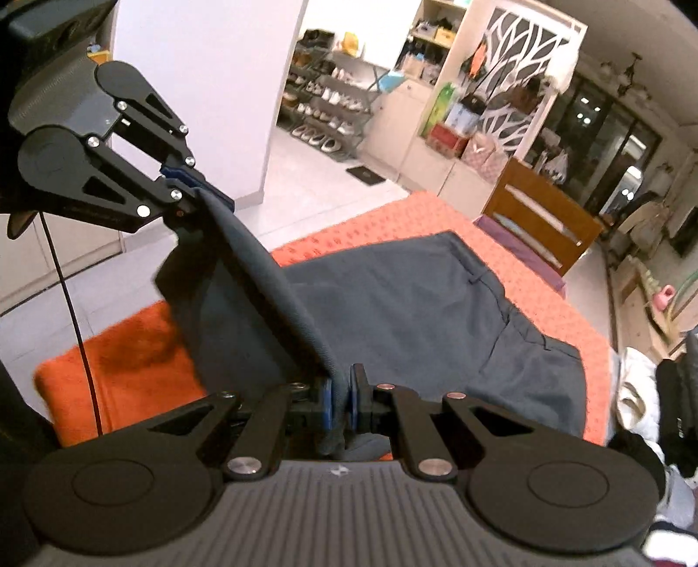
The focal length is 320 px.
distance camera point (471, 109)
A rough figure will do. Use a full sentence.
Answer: The z-distance from the camera to point (471, 109) is 2.13 metres.
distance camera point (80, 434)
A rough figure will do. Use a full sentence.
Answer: The z-distance from the camera to point (80, 434) is 0.23 metres.
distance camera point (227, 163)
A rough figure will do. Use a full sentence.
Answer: The z-distance from the camera to point (227, 163) is 1.54 metres.
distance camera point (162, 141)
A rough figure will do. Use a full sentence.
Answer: The z-distance from the camera to point (162, 141) is 0.19 metres.
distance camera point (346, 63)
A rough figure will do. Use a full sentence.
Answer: The z-distance from the camera to point (346, 63) is 2.36 metres.
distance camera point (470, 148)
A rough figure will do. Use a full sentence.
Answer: The z-distance from the camera to point (470, 148) is 2.14 metres.
